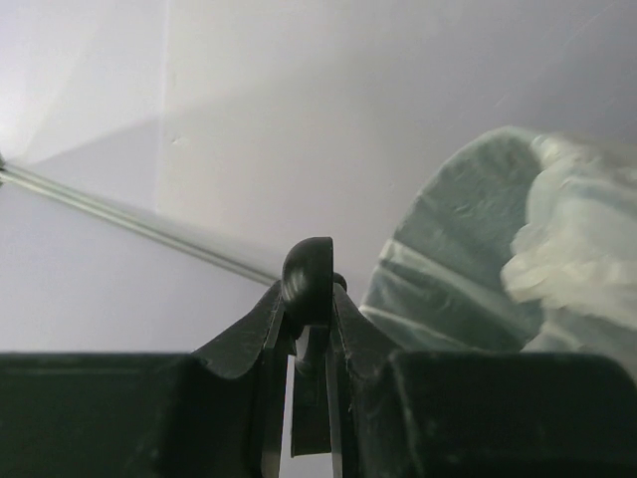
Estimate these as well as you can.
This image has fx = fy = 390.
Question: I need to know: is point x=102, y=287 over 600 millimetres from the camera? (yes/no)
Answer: Yes.

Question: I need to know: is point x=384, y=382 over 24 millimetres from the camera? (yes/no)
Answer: Yes.

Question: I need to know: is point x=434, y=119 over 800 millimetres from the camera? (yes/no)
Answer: No.

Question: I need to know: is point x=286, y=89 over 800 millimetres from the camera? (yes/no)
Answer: No.

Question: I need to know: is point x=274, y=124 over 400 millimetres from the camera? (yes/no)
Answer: Yes.

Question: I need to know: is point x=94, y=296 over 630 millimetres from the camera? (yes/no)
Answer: Yes.

